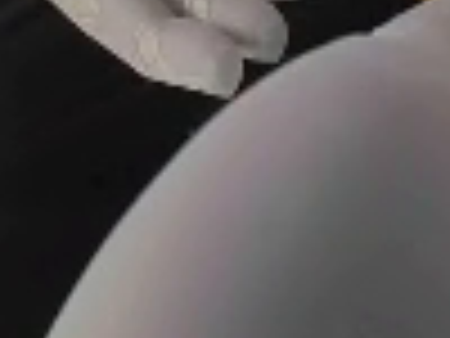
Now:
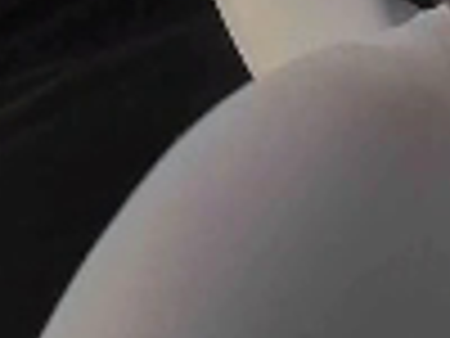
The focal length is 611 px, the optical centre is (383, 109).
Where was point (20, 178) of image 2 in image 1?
[43, 59]
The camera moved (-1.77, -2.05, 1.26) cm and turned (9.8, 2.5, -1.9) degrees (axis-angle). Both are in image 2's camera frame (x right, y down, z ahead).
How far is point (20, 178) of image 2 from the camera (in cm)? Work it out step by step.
Match in image 1: (43, 59)
Lens distortion: too large to triangulate
Depth ~ 104.0 cm
